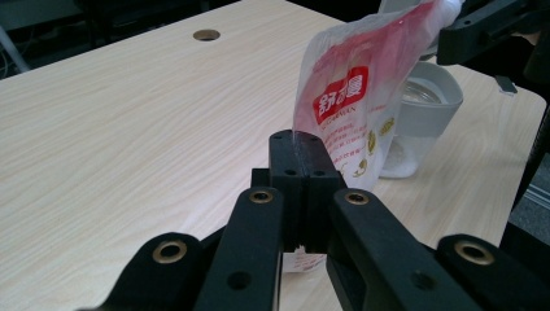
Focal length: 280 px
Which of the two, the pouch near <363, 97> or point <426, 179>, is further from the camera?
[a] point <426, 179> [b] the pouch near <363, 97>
a

